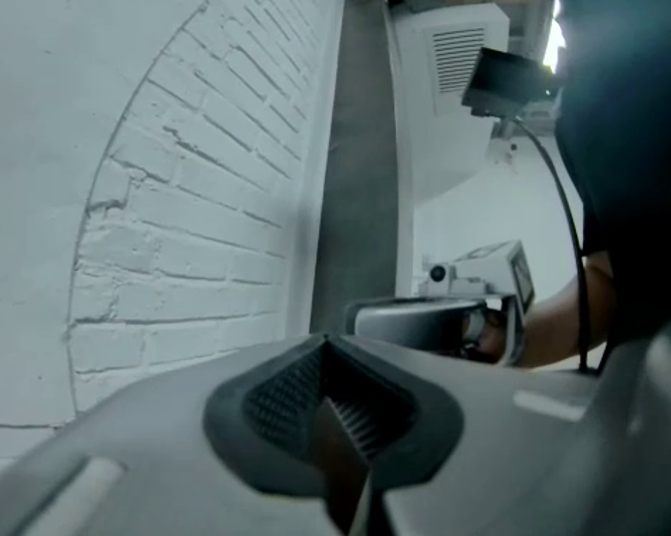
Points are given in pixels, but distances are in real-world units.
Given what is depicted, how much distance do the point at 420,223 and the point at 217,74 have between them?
3.23 metres

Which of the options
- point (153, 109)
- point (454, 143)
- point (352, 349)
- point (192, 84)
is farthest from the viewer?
point (454, 143)

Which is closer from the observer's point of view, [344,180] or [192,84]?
[192,84]

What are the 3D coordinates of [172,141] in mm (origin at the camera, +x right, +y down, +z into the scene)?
(-226, -171, 213)

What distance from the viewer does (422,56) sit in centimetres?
115.4

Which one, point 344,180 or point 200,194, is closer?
point 200,194

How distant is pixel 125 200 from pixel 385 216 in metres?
0.48

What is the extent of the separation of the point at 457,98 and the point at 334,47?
1600 millimetres

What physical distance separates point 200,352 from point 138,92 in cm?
39.4

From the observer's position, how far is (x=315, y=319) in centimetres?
52.8

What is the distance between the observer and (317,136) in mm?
531

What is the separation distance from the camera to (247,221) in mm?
364

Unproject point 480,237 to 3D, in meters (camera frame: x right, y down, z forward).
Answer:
(2.042, -0.367, 2.744)

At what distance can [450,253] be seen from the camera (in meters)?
2.89

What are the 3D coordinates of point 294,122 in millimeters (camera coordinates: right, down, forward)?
(-98, -364, 453)

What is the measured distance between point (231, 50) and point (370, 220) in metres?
0.47

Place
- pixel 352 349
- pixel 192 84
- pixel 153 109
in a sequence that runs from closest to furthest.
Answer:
pixel 352 349
pixel 153 109
pixel 192 84

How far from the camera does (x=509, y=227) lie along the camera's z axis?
2.61 metres

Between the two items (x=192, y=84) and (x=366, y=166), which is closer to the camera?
(x=192, y=84)

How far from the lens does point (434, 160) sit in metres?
2.59

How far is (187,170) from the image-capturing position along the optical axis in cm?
24.5

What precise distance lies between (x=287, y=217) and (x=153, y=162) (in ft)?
0.97

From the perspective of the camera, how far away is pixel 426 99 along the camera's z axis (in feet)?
5.28
